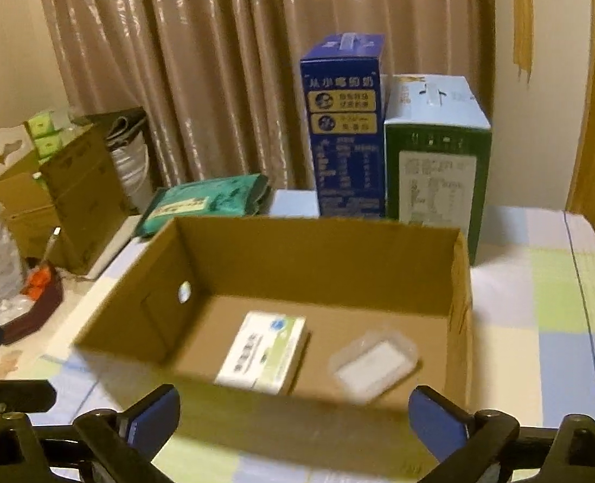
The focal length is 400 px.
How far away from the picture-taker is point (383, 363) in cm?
40.8

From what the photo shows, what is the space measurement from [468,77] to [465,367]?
1.24 meters

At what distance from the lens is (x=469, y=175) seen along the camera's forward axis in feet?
1.46

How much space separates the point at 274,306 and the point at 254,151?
1210mm

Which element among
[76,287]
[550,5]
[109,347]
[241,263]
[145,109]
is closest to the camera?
[109,347]

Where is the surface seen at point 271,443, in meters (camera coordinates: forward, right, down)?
(0.308, -0.022, 0.168)

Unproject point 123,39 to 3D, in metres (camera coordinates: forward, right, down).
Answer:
(1.418, -0.701, -0.854)

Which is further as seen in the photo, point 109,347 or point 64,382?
point 64,382

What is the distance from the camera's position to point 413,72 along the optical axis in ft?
4.21

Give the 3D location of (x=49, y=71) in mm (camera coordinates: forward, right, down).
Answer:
(1601, -1199, -881)

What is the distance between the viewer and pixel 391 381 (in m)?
0.39

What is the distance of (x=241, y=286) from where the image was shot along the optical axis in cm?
50.8

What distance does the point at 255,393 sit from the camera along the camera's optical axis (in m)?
0.26

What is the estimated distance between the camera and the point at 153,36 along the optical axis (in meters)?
1.41

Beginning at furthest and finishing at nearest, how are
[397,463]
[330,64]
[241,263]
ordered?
1. [241,263]
2. [330,64]
3. [397,463]

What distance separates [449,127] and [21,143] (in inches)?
60.67

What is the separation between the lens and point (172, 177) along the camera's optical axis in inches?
67.25

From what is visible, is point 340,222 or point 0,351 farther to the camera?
point 0,351

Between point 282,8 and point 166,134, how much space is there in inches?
27.40

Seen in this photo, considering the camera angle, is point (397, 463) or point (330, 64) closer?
point (397, 463)

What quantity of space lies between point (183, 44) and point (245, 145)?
0.49m

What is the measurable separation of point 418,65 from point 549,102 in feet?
2.24

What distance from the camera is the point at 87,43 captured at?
59.95 inches
